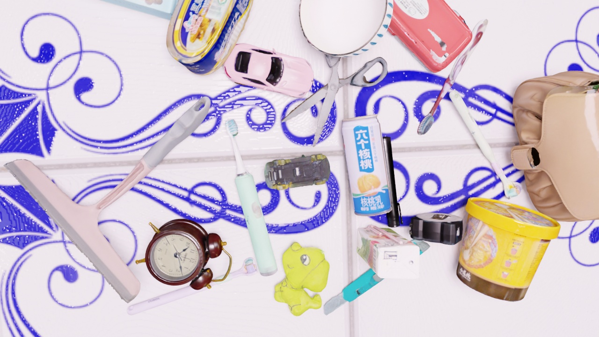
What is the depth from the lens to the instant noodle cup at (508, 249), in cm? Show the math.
Opposite edges: (465, 205), (558, 232)
Physical span across the line of sight ≈ 13.6 cm
Apparent span = sqrt((558 - 465)^2 + (232 - 205)^2) = 97 px
Focal length ≈ 430 px
Depth = focal length * physical span / apparent span = 430 * 13.6 / 97 = 60.3 cm
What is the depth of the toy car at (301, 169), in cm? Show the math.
Opposite edges: (264, 177), (330, 167)
Physical span across the line of sight ≈ 9.1 cm
Apparent span = sqrt((330 - 264)^2 + (177 - 167)^2) = 67 px
Depth = focal length * physical span / apparent span = 430 * 9.1 / 67 = 58.4 cm
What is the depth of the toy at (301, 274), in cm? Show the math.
Opposite edges: (312, 246), (294, 315)
Physical span across the line of sight ≈ 10.1 cm
Apparent span = sqrt((312 - 294)^2 + (315 - 246)^2) = 71 px
Depth = focal length * physical span / apparent span = 430 * 10.1 / 71 = 61.2 cm
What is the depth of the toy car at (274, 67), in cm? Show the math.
Opposite edges: (226, 60), (312, 82)
Physical span across the line of sight ≈ 11.9 cm
Apparent span = sqrt((312 - 226)^2 + (82 - 60)^2) = 89 px
Depth = focal length * physical span / apparent span = 430 * 11.9 / 89 = 57.5 cm
